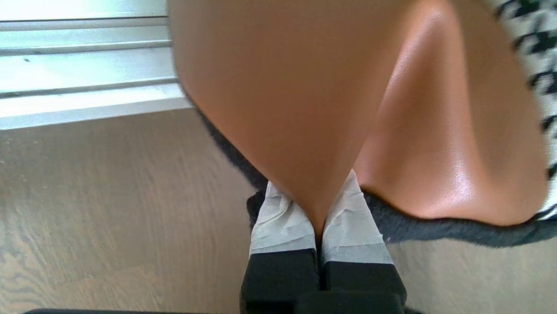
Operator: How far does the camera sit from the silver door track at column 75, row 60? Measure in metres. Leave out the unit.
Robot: 0.334
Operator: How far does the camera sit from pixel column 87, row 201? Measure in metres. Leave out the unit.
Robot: 0.412
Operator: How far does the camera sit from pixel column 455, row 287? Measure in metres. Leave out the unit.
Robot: 0.687
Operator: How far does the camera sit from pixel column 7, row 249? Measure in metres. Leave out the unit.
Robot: 0.386
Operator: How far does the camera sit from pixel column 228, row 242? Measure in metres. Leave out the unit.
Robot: 0.489
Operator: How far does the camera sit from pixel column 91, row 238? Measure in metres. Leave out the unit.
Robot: 0.418
